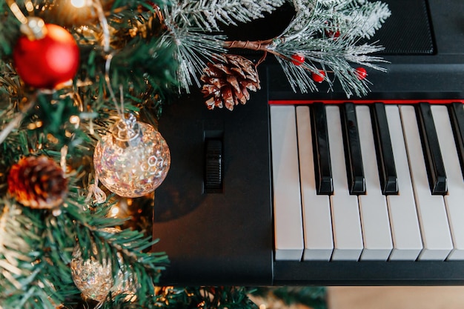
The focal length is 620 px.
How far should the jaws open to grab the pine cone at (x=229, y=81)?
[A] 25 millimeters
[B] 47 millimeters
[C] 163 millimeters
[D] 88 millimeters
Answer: B
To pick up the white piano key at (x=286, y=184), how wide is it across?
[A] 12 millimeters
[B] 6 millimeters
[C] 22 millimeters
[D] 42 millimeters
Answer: C
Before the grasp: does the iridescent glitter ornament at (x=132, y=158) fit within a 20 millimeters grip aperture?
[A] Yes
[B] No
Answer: B
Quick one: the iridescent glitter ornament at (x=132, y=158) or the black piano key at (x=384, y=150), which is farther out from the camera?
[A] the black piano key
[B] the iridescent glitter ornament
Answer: A
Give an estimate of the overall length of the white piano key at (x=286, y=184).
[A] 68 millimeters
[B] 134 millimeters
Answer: B
